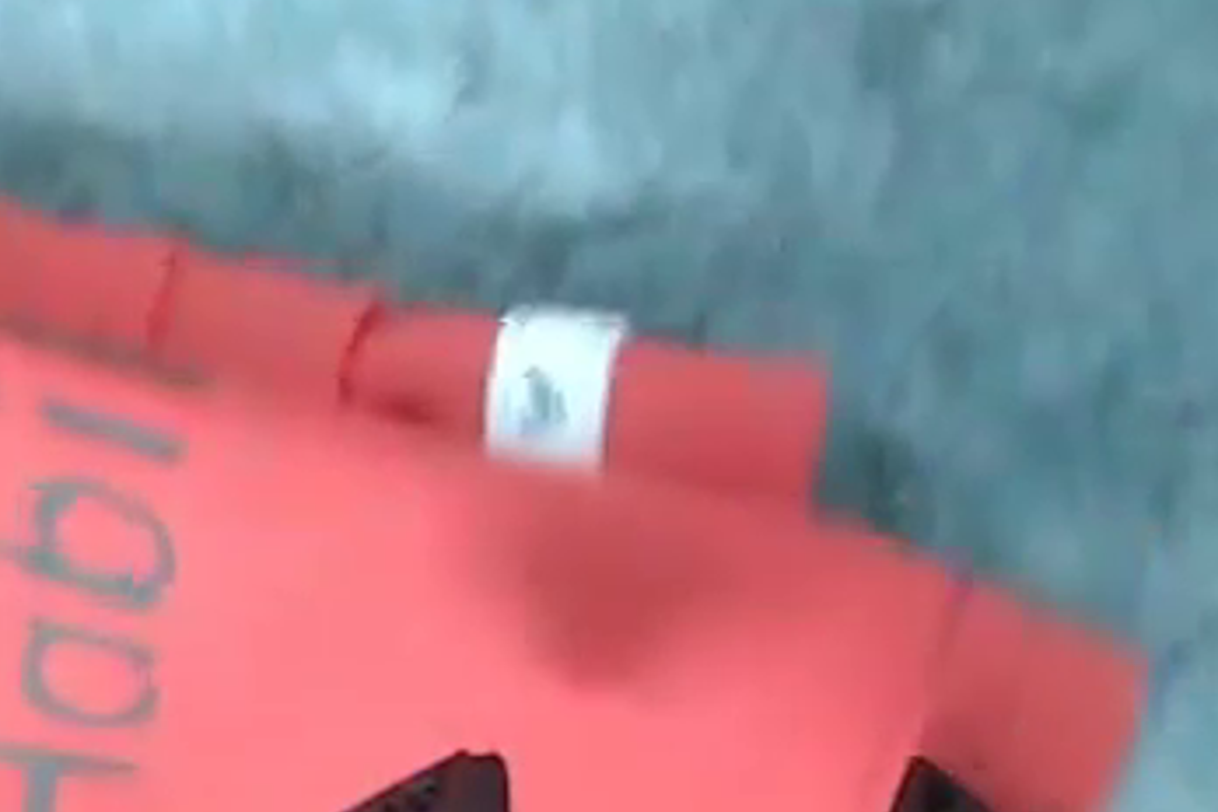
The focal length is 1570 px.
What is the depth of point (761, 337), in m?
0.147
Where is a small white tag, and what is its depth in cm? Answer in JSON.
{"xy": [551, 383], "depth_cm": 13.4}
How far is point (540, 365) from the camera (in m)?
0.134
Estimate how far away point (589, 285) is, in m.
0.145
